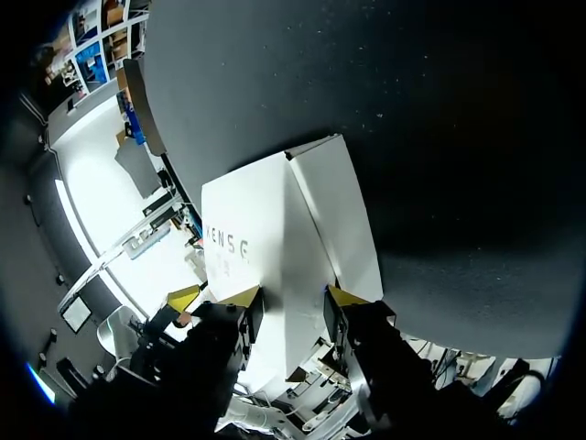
| far object the point at (303, 228) vs the point at (175, 238) | The point at (175, 238) |
| the point at (210, 199) depth estimate | 17.8 cm |
| camera depth of the point at (147, 229) | 216.9 cm |
| the point at (341, 208) depth from viewpoint | 10.5 cm |
| the point at (312, 312) depth | 10.6 cm |
